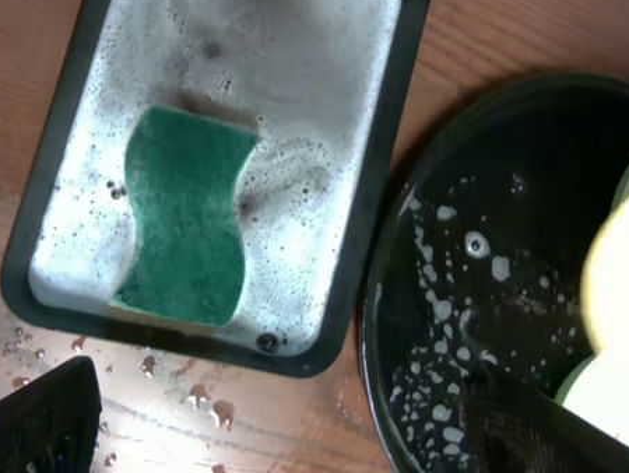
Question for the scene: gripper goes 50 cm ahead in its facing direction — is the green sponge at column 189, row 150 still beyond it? no
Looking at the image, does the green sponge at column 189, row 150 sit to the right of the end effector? no
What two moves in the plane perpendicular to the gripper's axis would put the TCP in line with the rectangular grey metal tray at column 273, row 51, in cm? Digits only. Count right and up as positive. [-1, 4]
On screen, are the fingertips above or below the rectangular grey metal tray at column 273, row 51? below
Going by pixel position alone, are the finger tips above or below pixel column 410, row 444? above
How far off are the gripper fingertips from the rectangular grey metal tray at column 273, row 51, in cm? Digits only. 24
